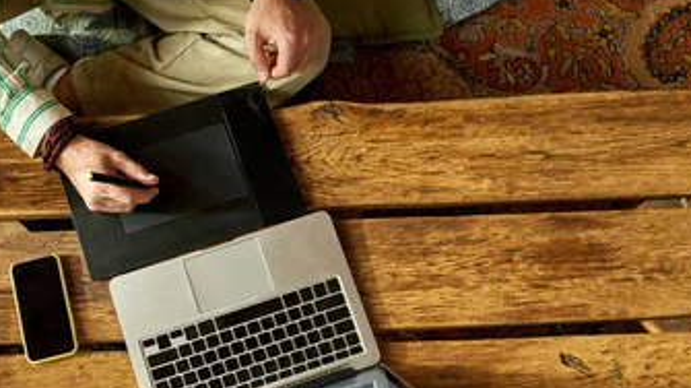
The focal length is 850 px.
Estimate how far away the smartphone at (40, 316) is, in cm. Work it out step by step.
Opposite edges: (32, 258), (54, 360)
Actual size across the line of sight ≈ 13.0 cm
Size in the image = sqrt((54 - 32)^2 + (360 - 258)^2) = 104 px
Distance from the camera = focal length * actual size / size in the image = 850 * 13.0 / 104 = 106.2 cm
